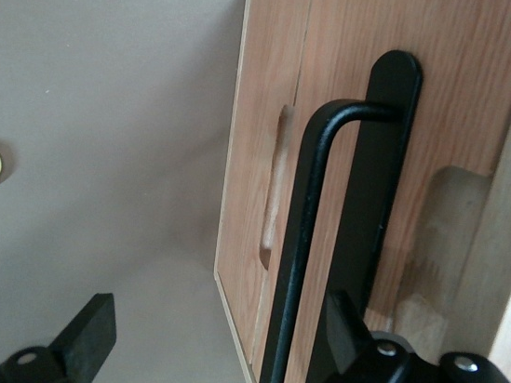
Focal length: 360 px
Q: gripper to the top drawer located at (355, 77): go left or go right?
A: Right
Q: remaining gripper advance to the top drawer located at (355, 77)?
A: 2.3 cm
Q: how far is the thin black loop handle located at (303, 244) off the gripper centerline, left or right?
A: 3.5 cm to the right
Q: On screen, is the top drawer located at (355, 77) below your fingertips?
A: No
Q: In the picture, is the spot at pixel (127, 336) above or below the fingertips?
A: Below
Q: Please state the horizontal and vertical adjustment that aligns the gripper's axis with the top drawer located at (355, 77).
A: 6.4 cm to the right and 9.2 cm up
